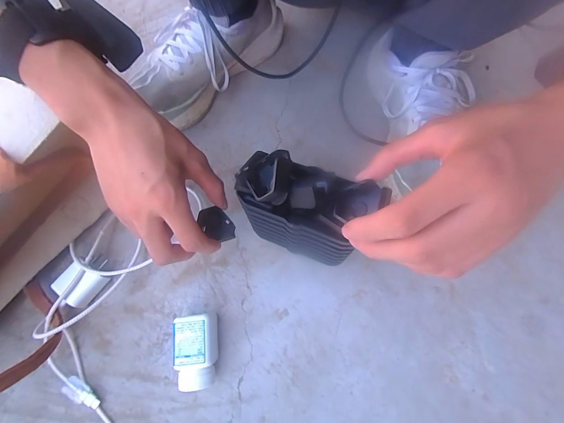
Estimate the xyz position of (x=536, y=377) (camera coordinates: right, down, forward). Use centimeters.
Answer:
(26.5, 17.3, 29.7)

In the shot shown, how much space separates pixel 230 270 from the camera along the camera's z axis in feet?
1.141

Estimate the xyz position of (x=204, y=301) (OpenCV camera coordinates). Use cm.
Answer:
(-9.2, 10.7, 33.8)

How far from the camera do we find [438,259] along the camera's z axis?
0.526ft

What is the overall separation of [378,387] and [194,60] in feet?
1.425

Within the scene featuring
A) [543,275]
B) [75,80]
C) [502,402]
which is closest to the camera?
[75,80]

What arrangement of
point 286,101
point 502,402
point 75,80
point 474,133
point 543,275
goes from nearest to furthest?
point 474,133 < point 75,80 < point 502,402 < point 543,275 < point 286,101

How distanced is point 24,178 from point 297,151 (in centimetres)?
29.1

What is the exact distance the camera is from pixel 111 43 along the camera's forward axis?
0.777 ft

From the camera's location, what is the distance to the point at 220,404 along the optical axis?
30.3 centimetres

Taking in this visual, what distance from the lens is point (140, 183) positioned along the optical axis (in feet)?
0.704

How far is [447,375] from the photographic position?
302 millimetres

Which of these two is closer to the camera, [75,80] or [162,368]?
[75,80]

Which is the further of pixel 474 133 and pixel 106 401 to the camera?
pixel 106 401

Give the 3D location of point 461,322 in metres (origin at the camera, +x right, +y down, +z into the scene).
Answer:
(0.202, 0.125, 0.320)

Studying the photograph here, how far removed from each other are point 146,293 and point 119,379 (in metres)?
0.092

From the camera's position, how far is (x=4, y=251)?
33.3 centimetres

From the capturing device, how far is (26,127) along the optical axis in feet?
0.803

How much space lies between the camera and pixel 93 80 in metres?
0.207

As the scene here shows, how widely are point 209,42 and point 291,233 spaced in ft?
0.871

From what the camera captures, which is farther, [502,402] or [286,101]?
[286,101]

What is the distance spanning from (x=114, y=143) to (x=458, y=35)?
0.956 ft

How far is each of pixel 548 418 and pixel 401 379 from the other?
0.480 ft
